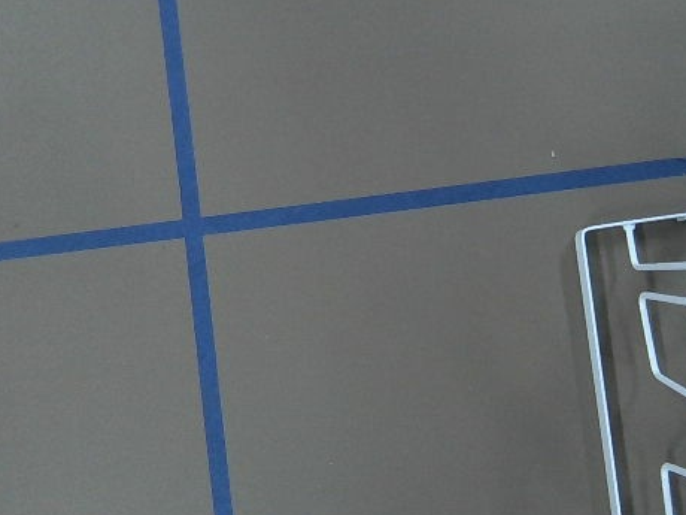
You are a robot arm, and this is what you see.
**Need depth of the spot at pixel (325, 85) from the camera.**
15.0 in

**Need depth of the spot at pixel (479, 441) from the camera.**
14.3 in

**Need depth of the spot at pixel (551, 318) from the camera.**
14.3 in

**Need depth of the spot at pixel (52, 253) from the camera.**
15.4 in

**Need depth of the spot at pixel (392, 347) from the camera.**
14.6 in

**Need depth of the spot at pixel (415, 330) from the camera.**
14.5 in

